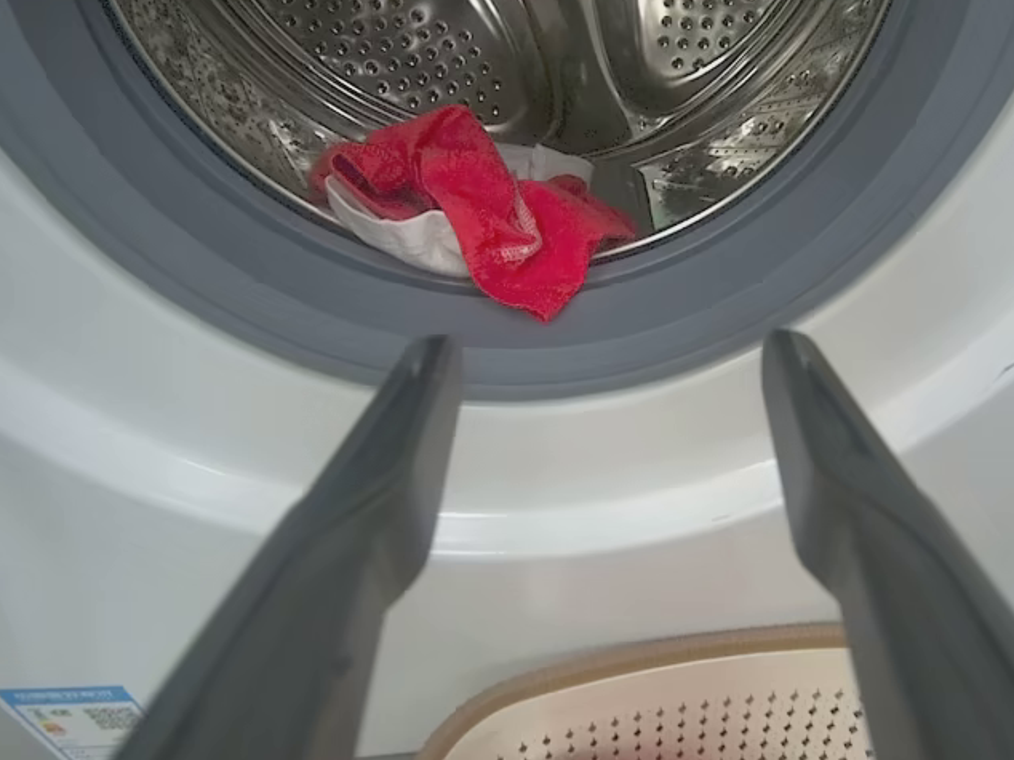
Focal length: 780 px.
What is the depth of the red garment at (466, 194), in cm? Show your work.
True span ~ 12.1 cm
Edges: (372, 136), (586, 269)
Span in the image = sqrt((586 - 372)**2 + (269 - 136)**2) = 252 px
Distance = focal length * true span / span in the image = 780 * 12.1 / 252 = 37.5 cm
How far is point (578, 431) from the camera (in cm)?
34.0
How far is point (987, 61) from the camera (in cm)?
25.2
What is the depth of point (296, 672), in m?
0.064
